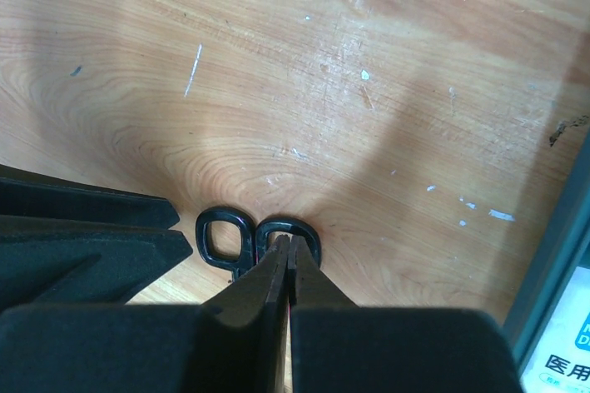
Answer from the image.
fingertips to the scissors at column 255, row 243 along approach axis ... 1.0 centimetres
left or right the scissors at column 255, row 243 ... Left
